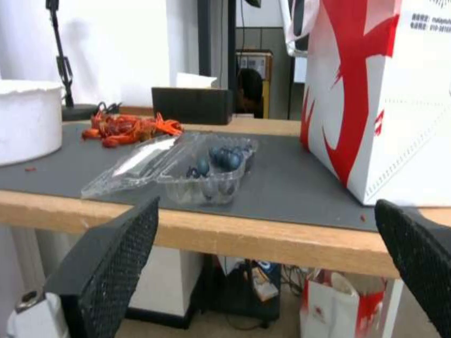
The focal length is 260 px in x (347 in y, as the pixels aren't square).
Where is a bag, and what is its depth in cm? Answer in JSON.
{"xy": [342, 305], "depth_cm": 97.0}
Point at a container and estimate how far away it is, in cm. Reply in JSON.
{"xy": [22, 107], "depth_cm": 41.0}
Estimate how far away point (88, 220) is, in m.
0.298
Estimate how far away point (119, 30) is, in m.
0.891
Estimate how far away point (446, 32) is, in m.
0.275
